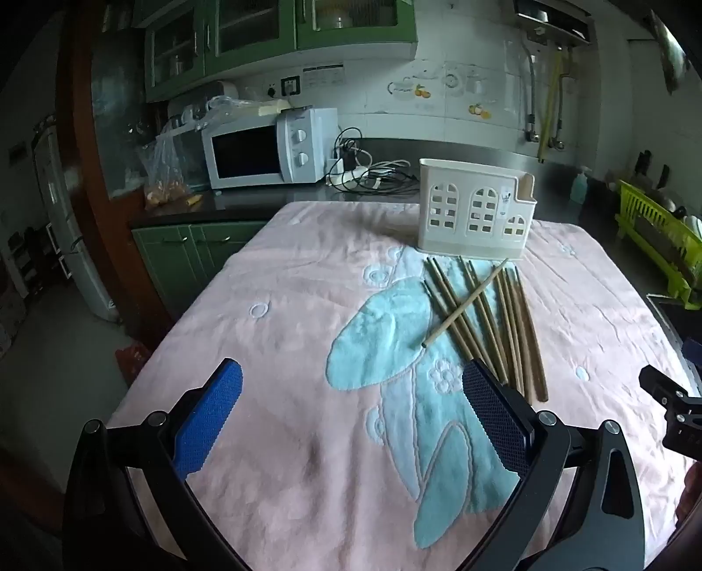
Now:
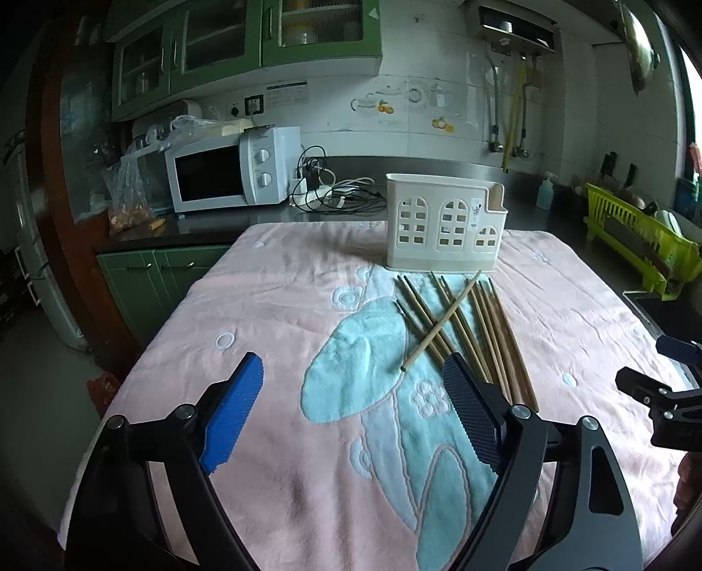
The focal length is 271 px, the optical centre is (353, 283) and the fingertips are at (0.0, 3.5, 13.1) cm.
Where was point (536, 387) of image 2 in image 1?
[549, 376]
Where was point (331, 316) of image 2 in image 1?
[361, 292]
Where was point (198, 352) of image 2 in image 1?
[232, 320]
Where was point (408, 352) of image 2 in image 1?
[430, 330]
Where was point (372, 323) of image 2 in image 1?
[399, 300]
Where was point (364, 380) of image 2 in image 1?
[386, 353]
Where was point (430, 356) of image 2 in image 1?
[450, 336]
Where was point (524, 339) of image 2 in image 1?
[542, 329]
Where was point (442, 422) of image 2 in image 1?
[455, 399]
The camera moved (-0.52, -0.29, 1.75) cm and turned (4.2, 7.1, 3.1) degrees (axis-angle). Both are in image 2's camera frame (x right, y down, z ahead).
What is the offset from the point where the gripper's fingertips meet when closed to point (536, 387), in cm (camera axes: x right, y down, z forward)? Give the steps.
Same point in image 1: (549, 376)
Lens distortion: too large to triangulate
Depth ≈ 22.0 cm
Right of the camera ≈ 19.2 cm
Down from the camera ≈ 10.8 cm
From the fingertips = (right, down, depth) − fingertips = (19.2, 10.8, 22.0) − (0.0, 3.5, 13.1) = (19.2, 7.3, 8.9) cm
Would closing now pinch that exact spot? no
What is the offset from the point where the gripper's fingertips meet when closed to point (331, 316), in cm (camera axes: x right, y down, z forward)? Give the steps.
Same point in image 1: (361, 292)
Lens distortion: small
With the camera's turn undone = (361, 292) rotated by (-4.2, -7.1, -3.1) degrees = (328, 313)
Disparity in x = 328 − 331 = -3 px, too small to triangulate
Depth ≈ 32.9 cm
Right of the camera = (x − centre x) × depth / focal length = (331 − 353) × 32.9 / 271 = -2.7 cm
Down from the camera = (y − centre y) × depth / focal length = (316 − 283) × 32.9 / 271 = 4.0 cm
From the fingertips = (right, down, depth) − fingertips = (-2.7, 4.0, 32.9) − (0.0, 3.5, 13.1) = (-2.7, 0.5, 19.8) cm
Would closing now pinch that exact spot? no
